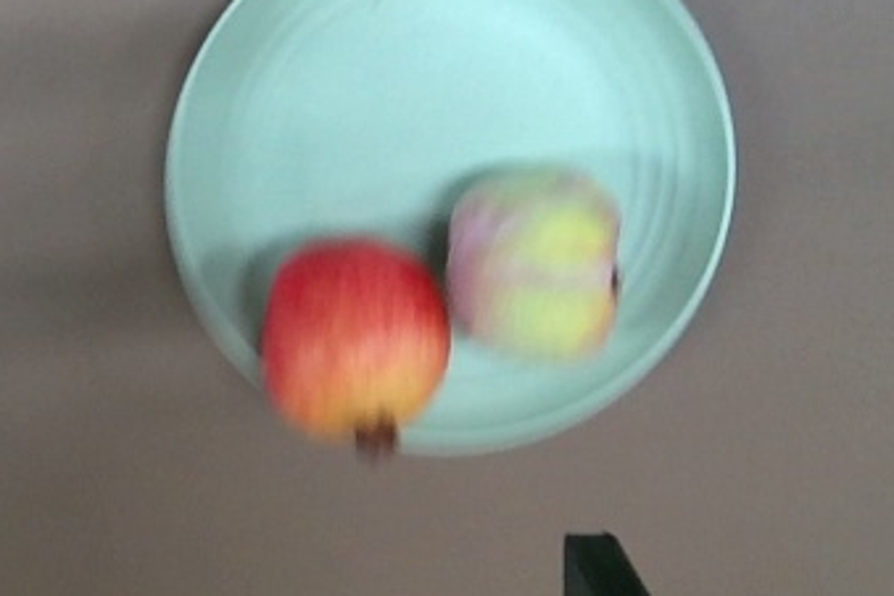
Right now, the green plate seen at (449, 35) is 0.284 meters from the gripper tips.
